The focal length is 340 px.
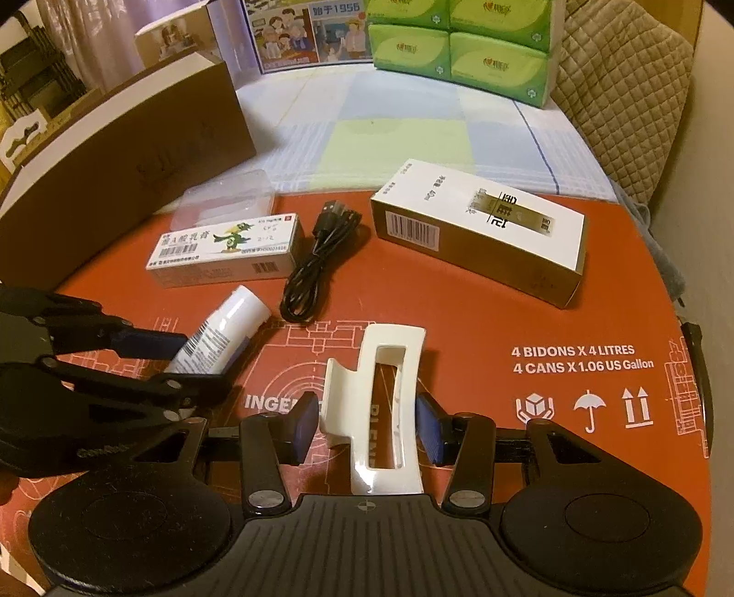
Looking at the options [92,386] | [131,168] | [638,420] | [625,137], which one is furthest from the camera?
[625,137]

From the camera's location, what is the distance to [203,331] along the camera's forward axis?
0.190 metres

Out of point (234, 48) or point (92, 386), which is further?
point (234, 48)

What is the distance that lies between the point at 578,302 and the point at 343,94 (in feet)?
1.273

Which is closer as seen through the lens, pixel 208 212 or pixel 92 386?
pixel 92 386

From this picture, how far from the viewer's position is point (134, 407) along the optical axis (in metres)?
0.107

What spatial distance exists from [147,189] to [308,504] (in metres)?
0.351

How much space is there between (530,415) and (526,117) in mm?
347

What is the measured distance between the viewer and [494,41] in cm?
29.3

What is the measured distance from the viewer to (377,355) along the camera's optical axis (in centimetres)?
15.5

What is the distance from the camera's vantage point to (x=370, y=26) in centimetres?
36.5

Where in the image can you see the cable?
[317,256]

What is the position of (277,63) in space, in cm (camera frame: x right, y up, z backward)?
(-16.1, 44.8, -47.0)

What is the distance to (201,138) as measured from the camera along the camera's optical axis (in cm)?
27.7

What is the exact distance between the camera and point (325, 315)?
21.6cm

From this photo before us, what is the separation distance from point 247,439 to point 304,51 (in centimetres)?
60.9

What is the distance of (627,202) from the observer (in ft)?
1.543

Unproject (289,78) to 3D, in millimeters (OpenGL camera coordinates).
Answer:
(-131, 395, -457)
